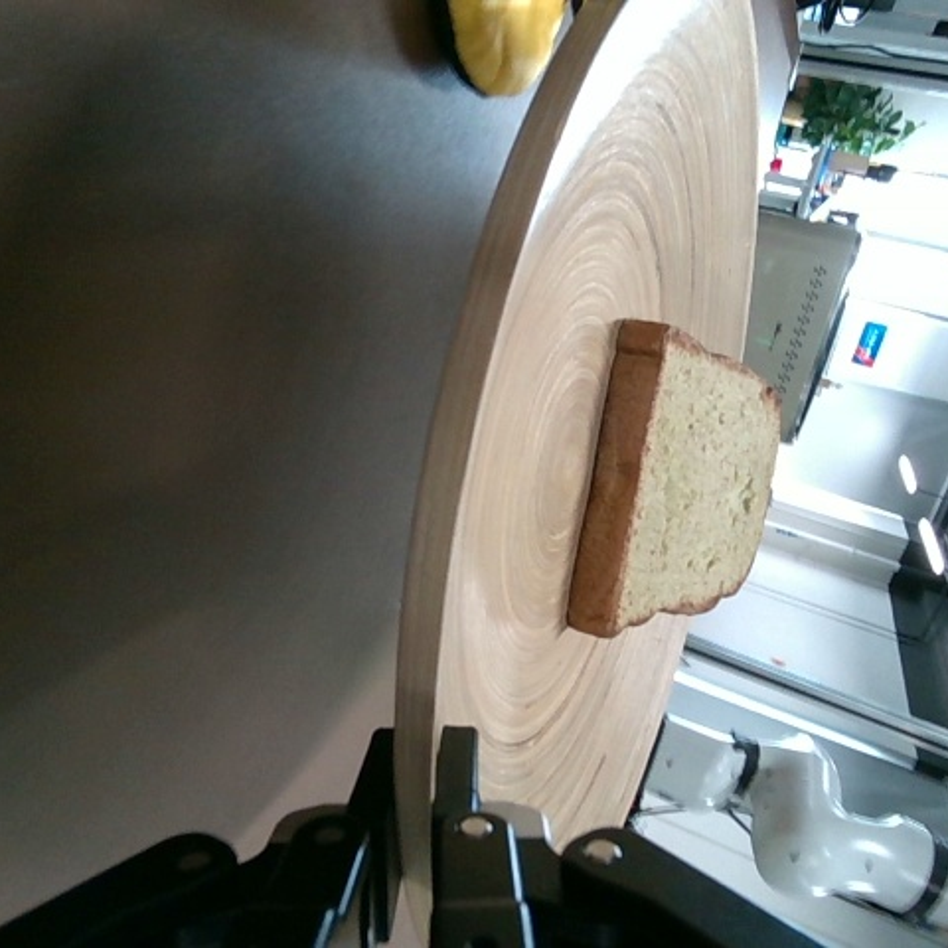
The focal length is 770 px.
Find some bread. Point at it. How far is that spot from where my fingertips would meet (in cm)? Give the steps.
Where the fingertips would meet: pixel (424, 772), depth ≈ 16.4 cm
Bread: pixel (692, 419), depth ≈ 26.0 cm
Forward = object depth - fingertip depth = 26.0 - 16.4 = 9.6 cm
Right of the fingertips ≈ 8.5 cm
Down from the fingertips ≈ -8.4 cm
Straight-line distance = √(forward² + right² + down²) = √(9.6² + 8.5² + (-8.4)²) = 15.3 cm
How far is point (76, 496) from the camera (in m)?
0.167
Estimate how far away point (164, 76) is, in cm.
15.5
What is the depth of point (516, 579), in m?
0.209
